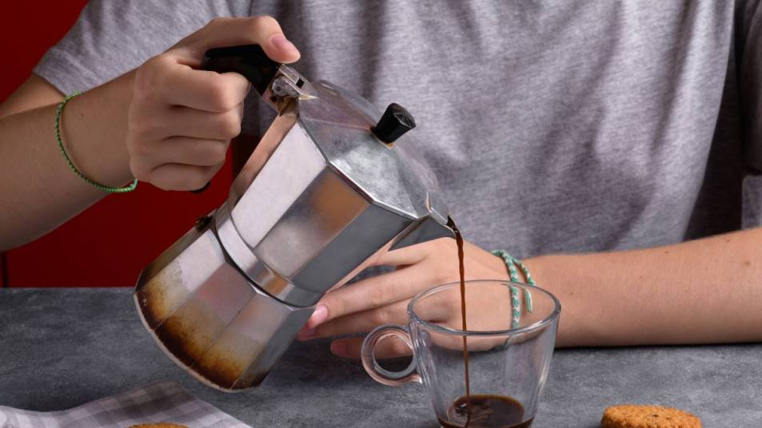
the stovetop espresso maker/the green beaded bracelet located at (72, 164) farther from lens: The green beaded bracelet.
